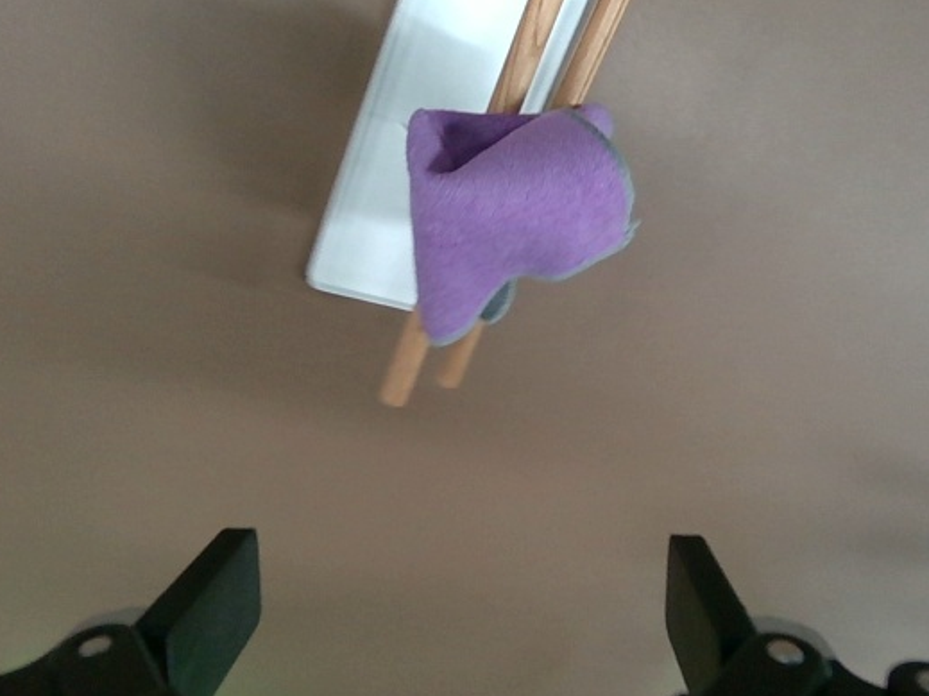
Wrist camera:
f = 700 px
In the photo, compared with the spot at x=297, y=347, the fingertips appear lower.
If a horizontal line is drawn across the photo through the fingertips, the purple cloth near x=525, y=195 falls above it.
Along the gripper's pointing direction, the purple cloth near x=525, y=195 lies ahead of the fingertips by 5.2 in.
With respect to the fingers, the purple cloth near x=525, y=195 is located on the right.
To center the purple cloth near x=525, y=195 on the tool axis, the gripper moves 0.7 in right and 3.9 in up.
